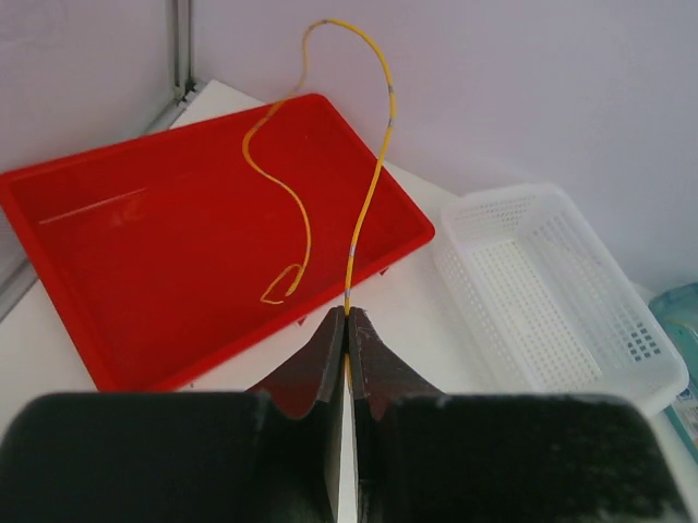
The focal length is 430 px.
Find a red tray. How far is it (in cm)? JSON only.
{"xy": [109, 251], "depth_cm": 53.2}
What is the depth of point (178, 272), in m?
0.543
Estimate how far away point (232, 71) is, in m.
0.723
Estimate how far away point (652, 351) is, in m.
0.592
